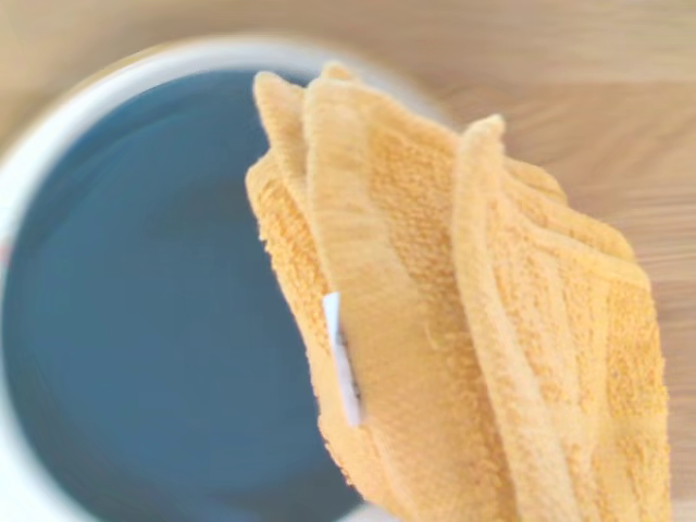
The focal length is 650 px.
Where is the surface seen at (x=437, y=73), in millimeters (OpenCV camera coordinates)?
(41, -97, 331)

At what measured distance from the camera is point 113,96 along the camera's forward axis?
31.4 centimetres

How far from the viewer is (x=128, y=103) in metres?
0.316

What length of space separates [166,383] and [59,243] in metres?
0.084

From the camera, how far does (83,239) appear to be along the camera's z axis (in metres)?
0.313

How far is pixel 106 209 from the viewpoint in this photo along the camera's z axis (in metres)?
0.315

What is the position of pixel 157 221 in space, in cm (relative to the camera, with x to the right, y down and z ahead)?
(-9.6, -2.1, 31.5)

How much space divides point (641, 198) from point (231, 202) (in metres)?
0.202

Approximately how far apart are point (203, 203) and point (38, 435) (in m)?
0.131

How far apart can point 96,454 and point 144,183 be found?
5.05 inches

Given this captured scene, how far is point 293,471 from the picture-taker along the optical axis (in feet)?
0.992

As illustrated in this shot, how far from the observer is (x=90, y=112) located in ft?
1.032

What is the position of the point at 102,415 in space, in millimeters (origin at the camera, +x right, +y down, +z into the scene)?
(-118, 70, 304)

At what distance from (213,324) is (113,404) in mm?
58

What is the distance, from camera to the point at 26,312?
0.309m

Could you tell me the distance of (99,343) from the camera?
1.010ft

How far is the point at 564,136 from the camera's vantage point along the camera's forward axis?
1.079ft

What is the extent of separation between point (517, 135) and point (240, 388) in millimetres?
184
